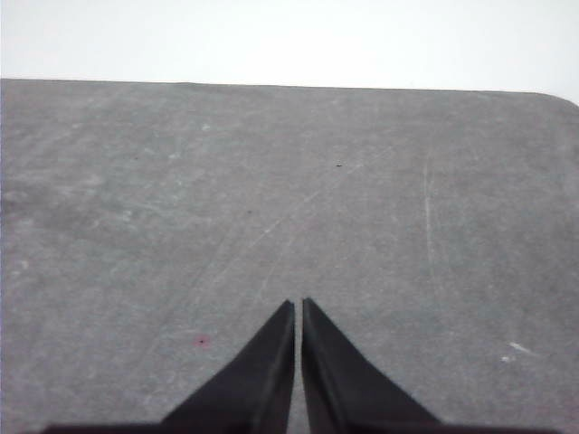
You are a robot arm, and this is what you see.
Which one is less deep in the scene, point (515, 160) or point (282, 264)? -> Point (282, 264).
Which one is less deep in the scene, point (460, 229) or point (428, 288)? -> Point (428, 288).
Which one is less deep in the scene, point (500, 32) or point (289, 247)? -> Point (289, 247).
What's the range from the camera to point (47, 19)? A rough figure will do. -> Approximately 65 centimeters.
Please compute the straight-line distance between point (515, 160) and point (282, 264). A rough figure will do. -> Approximately 31 centimeters.
